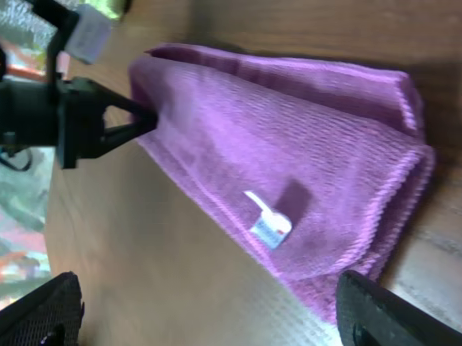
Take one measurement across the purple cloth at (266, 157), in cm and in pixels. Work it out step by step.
True size ≈ 12.6 cm
Edges: (211, 216), (355, 65)
Size in pixels = sqrt((355 - 211)^2 + (216 - 65)^2) = 209 px
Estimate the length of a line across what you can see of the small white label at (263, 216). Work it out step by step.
True size ≈ 1.8 cm
Edges: (252, 232), (270, 207)
Size in pixels = sqrt((270 - 252)^2 + (232 - 207)^2) = 31 px
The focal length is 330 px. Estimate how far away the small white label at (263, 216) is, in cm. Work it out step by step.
Distance from the camera = focal length * true size / size in pixels = 330 * 1.8 / 31 = 19.2 cm
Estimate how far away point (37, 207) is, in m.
1.237
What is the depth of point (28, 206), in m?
1.219
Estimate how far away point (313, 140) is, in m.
0.154
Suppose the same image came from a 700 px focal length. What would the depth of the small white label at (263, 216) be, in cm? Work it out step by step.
Distance from the camera = focal length * true size / size in pixels = 700 * 1.8 / 31 = 40.6 cm
